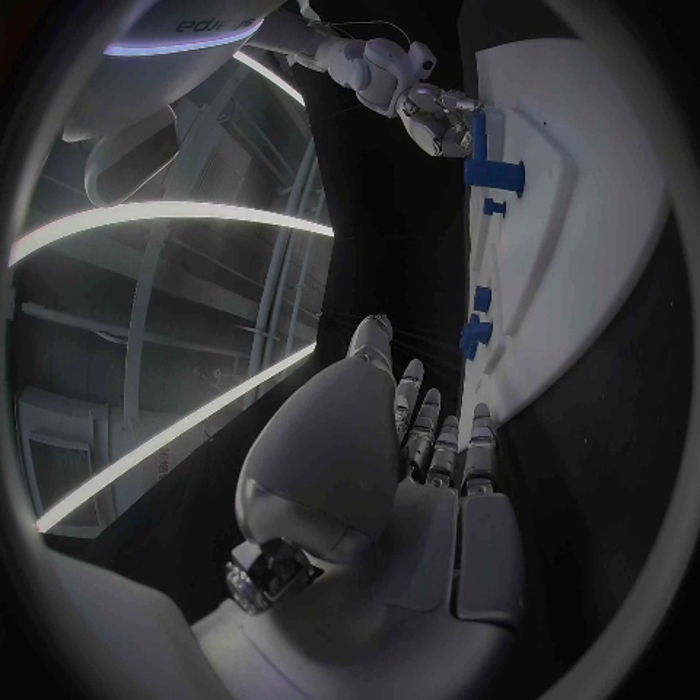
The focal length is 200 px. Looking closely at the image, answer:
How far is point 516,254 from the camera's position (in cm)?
9.6

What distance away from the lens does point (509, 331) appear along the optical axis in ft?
0.362

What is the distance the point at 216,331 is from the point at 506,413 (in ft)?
8.193

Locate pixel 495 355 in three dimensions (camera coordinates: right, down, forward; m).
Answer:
(0.114, 0.003, 0.136)

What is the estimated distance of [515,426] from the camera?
97 millimetres

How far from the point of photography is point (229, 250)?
1.964 metres

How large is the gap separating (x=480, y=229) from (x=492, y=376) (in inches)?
6.45

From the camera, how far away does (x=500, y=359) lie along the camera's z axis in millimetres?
132

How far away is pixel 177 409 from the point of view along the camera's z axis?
169.0 cm

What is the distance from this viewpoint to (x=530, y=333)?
0.085m

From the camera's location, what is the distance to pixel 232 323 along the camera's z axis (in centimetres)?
209.0

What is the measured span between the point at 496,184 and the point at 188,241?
2489mm

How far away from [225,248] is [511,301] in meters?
2.593

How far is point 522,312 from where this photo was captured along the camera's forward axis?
0.094 m

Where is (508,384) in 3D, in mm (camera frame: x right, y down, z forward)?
(106, 19, 110)

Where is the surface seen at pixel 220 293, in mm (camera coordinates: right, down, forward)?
(-1469, -503, 1876)

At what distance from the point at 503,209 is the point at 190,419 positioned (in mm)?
1812
